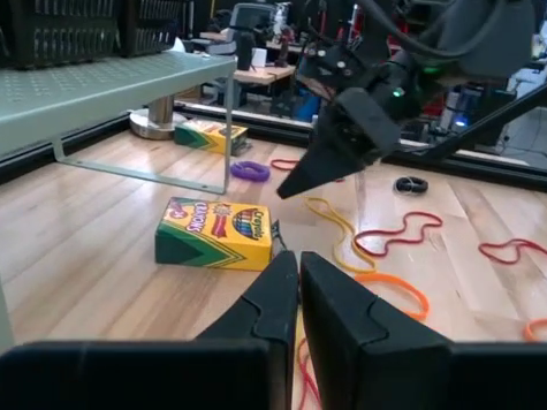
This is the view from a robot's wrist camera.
> how far left right up down to get on the slotted black basket seen at (151, 12)
[millimetres]
108 left, 103 up
> If we only count the gripper's forward direction, how far is the slotted black basket seen at (151, 12) from the fingertips? [millimetres]
254
